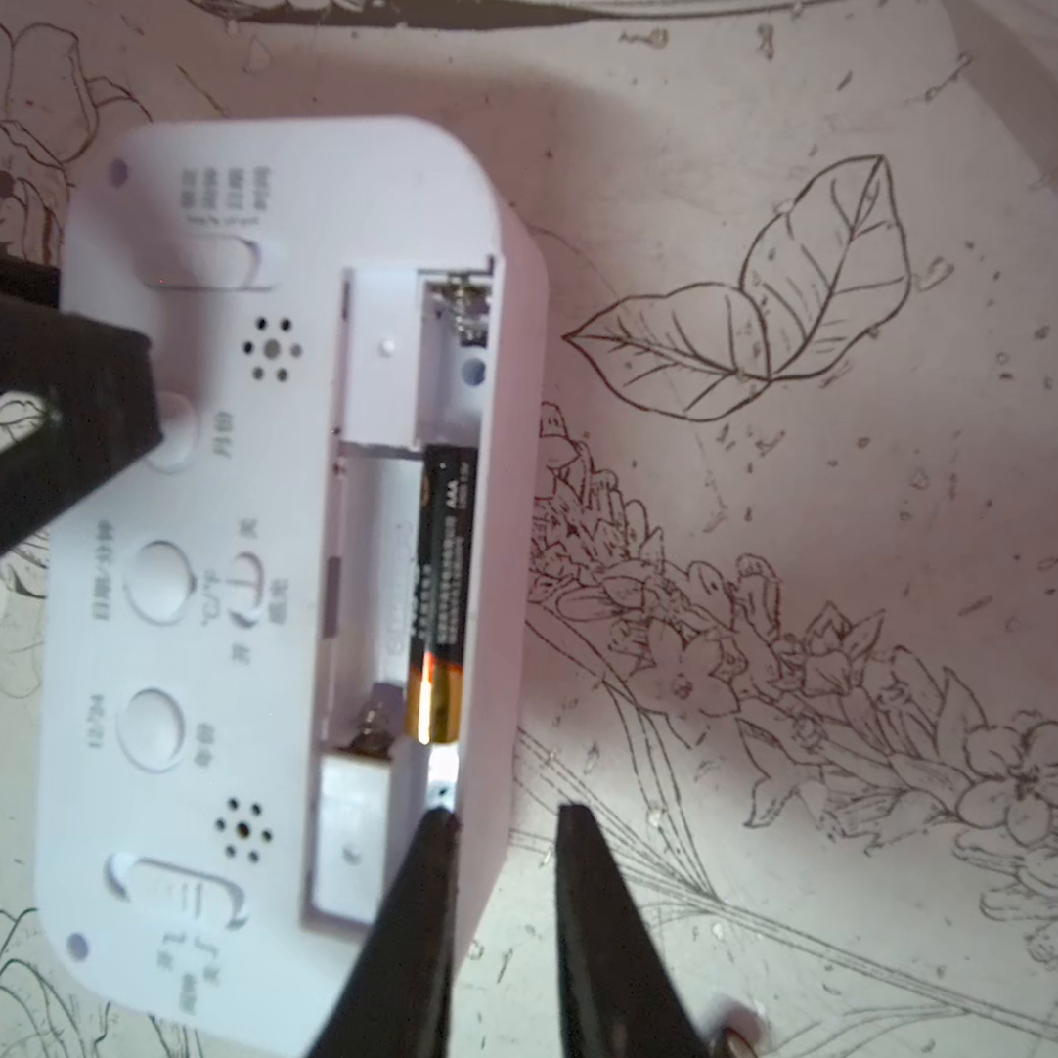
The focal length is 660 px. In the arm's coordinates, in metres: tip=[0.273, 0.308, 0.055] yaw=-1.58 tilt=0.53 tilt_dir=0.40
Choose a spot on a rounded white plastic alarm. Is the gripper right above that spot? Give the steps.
Rounded white plastic alarm: pixel (290, 202)
Spot straight below the gripper: (555, 733)
Gap right in the image ~ -0.033 m
Gap up in the image ~ 0.089 m
Image right, in the arm's axes = (cos(yaw), sin(yaw)) = (cos(-1.58), sin(-1.58)) = (-0.009, -1.000)
Image up, in the arm's axes = (-sin(yaw), cos(yaw)) = (1.000, -0.009)
Move = gap right * image right + gap up * image up = -0.033 * (-0.009, -1.000) + 0.089 * (1.000, -0.009) = (0.089, 0.032) m
Goal = tip + move = (0.273, 0.308) + (0.089, 0.032) = (0.362, 0.340) m
Distance to move = sqrt(0.089**2 + 0.032**2) = 0.095 m
Lined up (within 0.02 m)? 0.095 >= 0.02, so no
